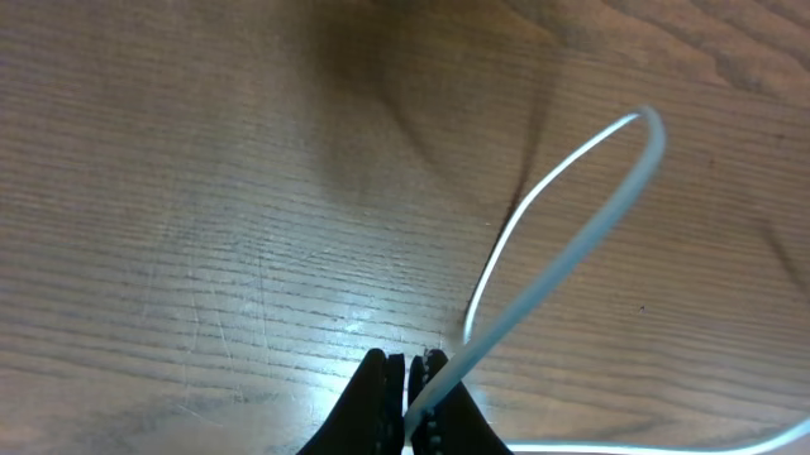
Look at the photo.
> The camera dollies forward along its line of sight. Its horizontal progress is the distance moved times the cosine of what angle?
Approx. 75 deg.
